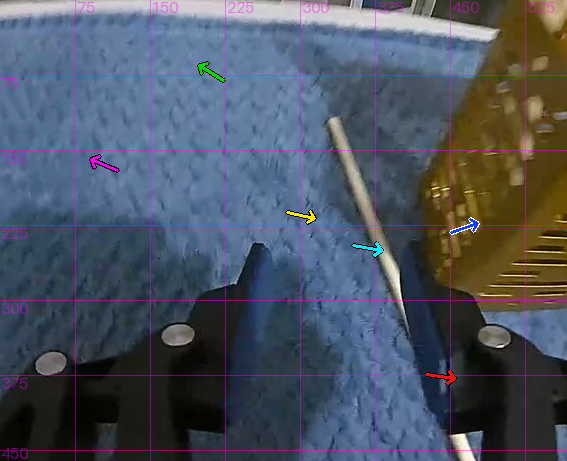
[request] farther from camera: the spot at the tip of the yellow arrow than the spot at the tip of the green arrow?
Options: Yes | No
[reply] No
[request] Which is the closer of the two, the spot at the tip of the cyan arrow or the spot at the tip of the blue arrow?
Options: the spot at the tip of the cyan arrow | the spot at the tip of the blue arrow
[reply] the spot at the tip of the blue arrow
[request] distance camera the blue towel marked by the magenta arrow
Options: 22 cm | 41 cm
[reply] 22 cm
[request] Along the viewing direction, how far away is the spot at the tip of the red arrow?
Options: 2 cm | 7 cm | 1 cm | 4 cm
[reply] 7 cm
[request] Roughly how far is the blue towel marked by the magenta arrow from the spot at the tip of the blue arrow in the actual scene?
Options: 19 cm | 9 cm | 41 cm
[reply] 19 cm
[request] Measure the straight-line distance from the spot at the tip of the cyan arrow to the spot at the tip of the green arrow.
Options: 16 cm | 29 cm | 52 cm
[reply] 16 cm
